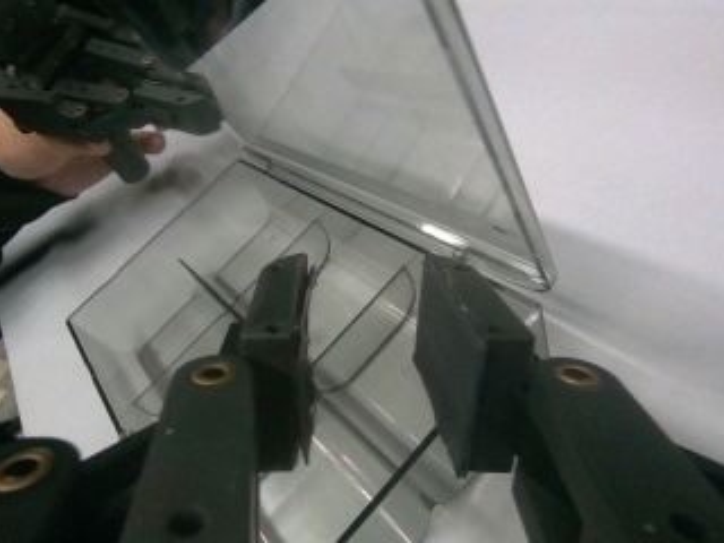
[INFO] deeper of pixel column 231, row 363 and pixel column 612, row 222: pixel column 612, row 222
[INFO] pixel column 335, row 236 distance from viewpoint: 0.227 meters
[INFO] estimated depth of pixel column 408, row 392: 0.191 meters
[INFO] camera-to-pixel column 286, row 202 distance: 0.254 meters
